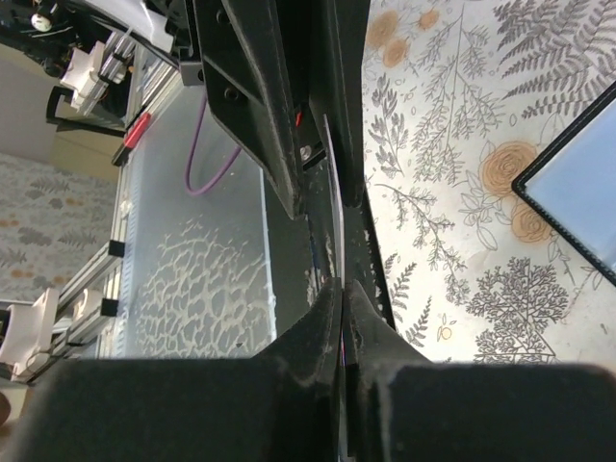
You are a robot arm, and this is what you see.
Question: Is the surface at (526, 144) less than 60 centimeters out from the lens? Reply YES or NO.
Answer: YES

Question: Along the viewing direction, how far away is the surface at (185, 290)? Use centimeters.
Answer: 54.4 centimeters

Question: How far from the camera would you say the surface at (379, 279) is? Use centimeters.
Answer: 31.9 centimeters

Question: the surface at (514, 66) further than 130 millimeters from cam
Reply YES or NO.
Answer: YES

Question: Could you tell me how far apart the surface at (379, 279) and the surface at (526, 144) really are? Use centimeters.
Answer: 14.1 centimeters

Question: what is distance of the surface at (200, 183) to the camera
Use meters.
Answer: 0.599 meters

